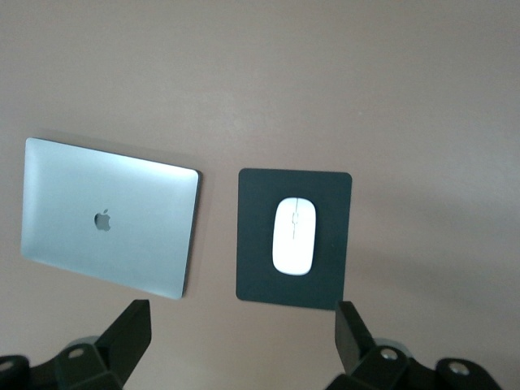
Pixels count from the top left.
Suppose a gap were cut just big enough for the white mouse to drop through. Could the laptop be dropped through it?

no

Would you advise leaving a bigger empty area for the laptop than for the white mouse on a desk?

yes

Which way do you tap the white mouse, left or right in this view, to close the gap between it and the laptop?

left

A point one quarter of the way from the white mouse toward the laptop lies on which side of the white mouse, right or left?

left

